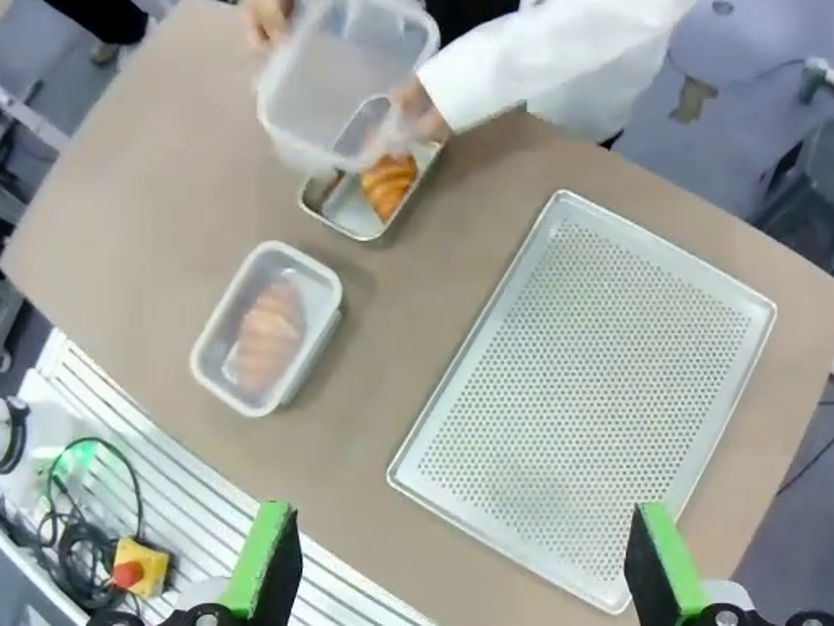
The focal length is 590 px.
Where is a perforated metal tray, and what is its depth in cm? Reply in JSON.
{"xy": [589, 391], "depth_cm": 65.5}
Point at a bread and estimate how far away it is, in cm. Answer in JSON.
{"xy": [390, 178], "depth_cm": 69.1}
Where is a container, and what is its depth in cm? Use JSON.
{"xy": [275, 260], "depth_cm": 68.9}
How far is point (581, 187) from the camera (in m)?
0.705
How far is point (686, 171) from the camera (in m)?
1.638
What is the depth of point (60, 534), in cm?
80.4
